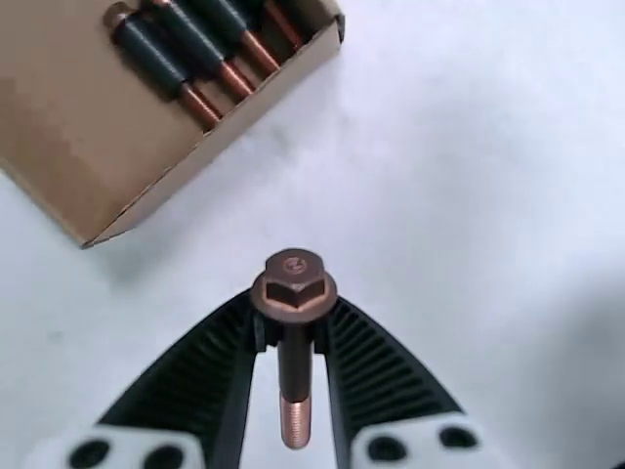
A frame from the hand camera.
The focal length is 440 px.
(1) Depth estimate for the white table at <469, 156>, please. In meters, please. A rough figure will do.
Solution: 0.22
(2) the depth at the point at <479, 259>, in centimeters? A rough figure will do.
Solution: 24
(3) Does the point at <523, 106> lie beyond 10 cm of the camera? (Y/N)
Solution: Y
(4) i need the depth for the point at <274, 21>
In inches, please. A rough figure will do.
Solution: 8
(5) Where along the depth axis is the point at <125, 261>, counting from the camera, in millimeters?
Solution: 248
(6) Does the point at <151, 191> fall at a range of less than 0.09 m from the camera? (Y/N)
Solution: N
